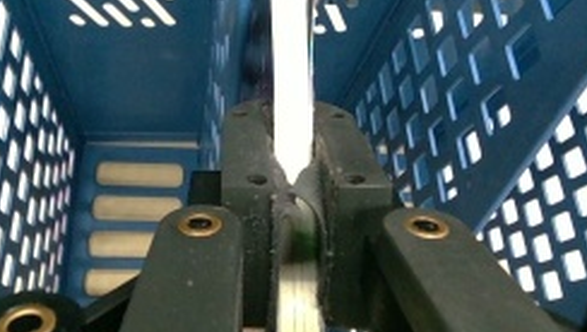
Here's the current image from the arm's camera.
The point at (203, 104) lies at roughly 12.7 in from the camera.
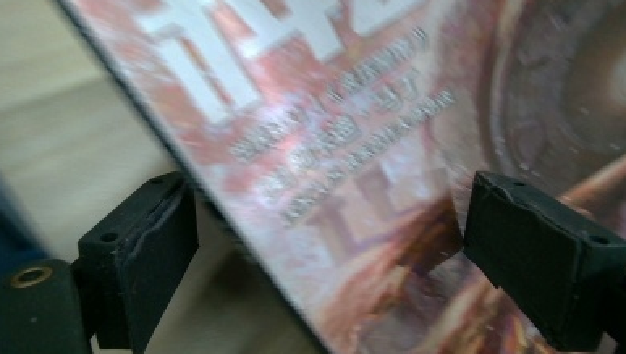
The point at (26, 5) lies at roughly 5.8 in from the camera.
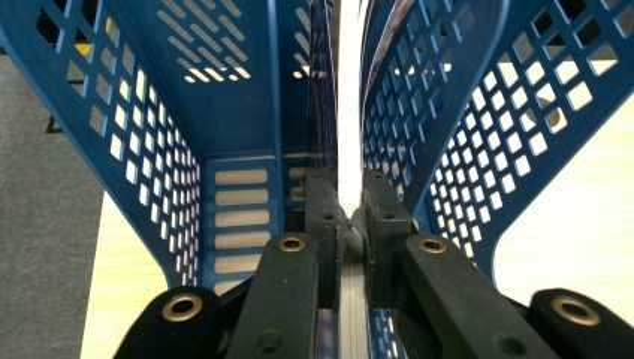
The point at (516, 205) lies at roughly 9.1 in from the camera.
